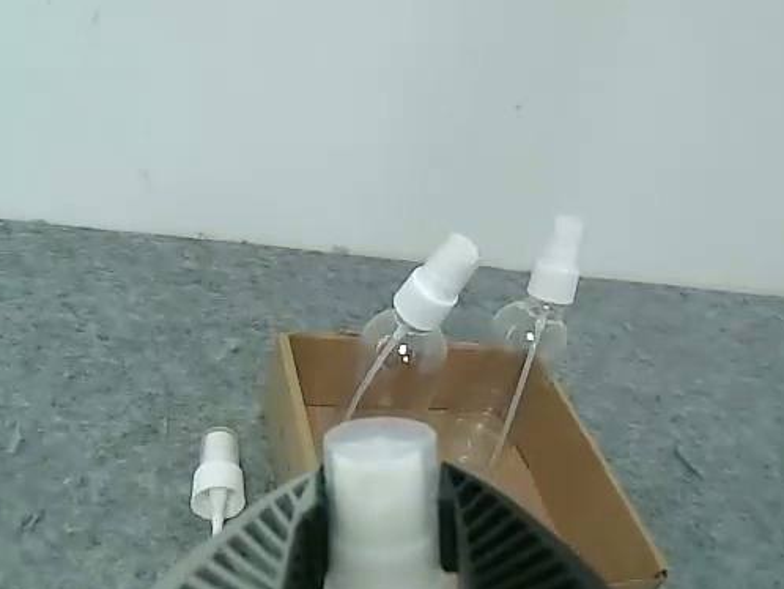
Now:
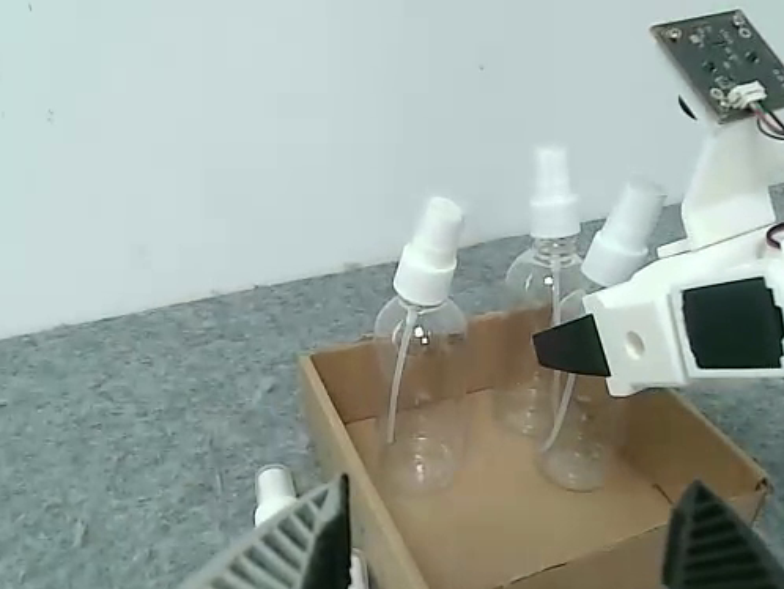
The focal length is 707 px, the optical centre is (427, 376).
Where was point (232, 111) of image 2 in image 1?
[275, 71]
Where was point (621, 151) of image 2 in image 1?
[616, 223]
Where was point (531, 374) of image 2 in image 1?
[483, 407]
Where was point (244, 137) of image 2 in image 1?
[278, 99]
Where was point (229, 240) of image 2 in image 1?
[231, 189]
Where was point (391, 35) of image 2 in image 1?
[447, 51]
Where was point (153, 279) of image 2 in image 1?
[144, 203]
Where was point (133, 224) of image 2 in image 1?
[142, 145]
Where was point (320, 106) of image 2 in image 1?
[360, 94]
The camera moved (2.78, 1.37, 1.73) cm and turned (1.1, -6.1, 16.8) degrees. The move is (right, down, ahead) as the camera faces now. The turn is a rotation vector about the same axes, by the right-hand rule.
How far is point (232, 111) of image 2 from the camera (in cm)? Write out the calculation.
In image 1: (275, 71)
Lens distortion: small
Corrected for the turn = (275, 71) rotated by (-1.1, 6.1, -16.8) degrees = (275, 138)
Disparity in x = 275 − 232 = 43 px
Pixels from centre = 275 − 427 = -152 px
Depth = (focal length × move right − pixels from centre × move ahead) / disparity = (707 × 2.78 − (-152) × 1.73) / 43 = (1965.46 − (-262.96)) / 43 = 2228.42 / 43 = 51.8 cm
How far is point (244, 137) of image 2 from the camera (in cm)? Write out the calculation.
In image 1: (278, 99)
Lens distortion: small
Corrected for the turn = (278, 99) rotated by (-1.1, 6.1, -16.8) degrees = (286, 163)
Disparity in x = 286 − 244 = 42 px
Pixels from centre = 286 − 427 = -141 px
Depth = (focal length × move right − pixels from centre × move ahead) / disparity = (707 × 2.78 − (-141) × 1.73) / 42 = (1965.46 − (-243.93)) / 42 = 2209.39 / 42 = 52.6 cm
